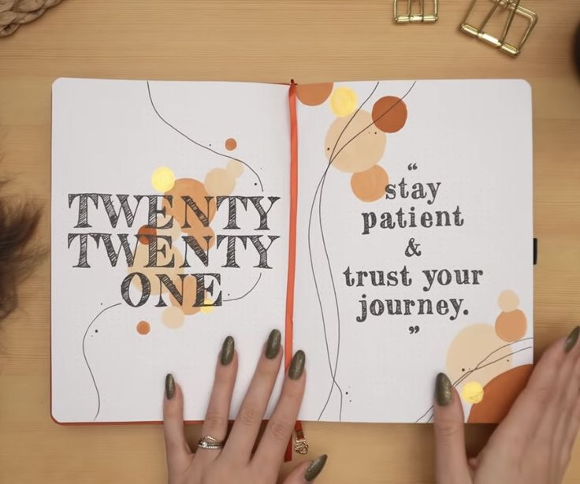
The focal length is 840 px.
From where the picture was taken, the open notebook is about 512 mm away.
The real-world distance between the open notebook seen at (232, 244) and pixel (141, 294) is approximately 63 mm.
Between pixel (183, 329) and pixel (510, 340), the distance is 198 mm.
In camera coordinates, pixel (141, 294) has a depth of 512 mm.
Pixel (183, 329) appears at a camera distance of 511 mm.
